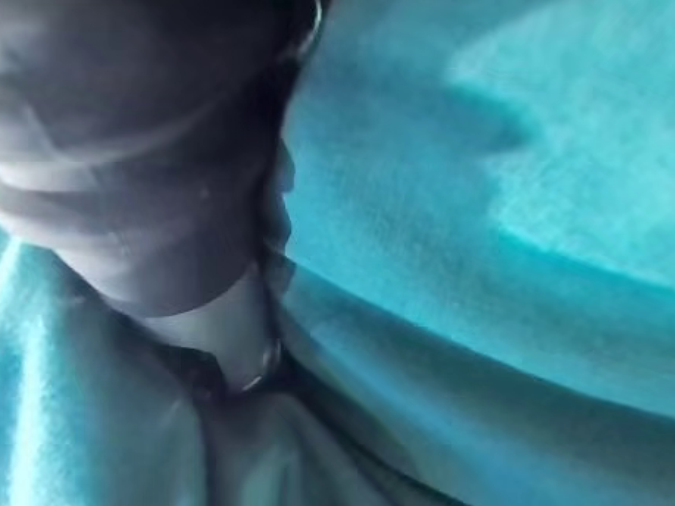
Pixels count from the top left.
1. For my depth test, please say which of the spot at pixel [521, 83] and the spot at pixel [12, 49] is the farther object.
spot at pixel [521, 83]
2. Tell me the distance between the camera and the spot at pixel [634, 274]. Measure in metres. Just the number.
0.074
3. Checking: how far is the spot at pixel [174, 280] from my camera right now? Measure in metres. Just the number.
0.069
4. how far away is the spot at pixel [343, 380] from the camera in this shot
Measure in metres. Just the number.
0.080
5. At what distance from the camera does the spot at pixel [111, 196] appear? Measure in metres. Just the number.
0.063
